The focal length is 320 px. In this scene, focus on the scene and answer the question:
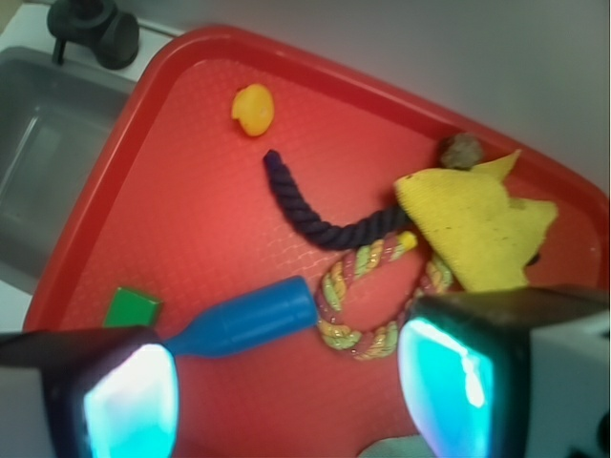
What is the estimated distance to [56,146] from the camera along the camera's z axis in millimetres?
252

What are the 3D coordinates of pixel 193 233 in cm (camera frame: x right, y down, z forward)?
(-6.8, 0.0, 22.1)

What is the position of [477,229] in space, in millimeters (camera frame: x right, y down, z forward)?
(121, -3, 199)

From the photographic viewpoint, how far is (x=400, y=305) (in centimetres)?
21.7

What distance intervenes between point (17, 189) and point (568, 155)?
45.0 centimetres

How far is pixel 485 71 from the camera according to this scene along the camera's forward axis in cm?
20.1

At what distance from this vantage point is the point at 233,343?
0.621 feet

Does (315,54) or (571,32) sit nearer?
(571,32)

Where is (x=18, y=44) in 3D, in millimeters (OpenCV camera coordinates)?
(-248, -173, 252)

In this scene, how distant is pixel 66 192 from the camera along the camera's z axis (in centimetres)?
24.6

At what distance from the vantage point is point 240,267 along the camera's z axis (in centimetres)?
21.9

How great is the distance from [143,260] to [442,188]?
205 mm

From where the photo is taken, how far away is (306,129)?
23.7cm

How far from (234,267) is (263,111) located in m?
0.111

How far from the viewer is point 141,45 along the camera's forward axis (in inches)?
9.94

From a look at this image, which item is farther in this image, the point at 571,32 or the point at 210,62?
the point at 210,62

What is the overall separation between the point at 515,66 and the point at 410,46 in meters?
0.068

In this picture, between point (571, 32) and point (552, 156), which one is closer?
point (571, 32)

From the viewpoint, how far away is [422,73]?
221 millimetres

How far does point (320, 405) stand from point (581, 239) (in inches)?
9.79

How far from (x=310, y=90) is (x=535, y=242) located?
0.194m
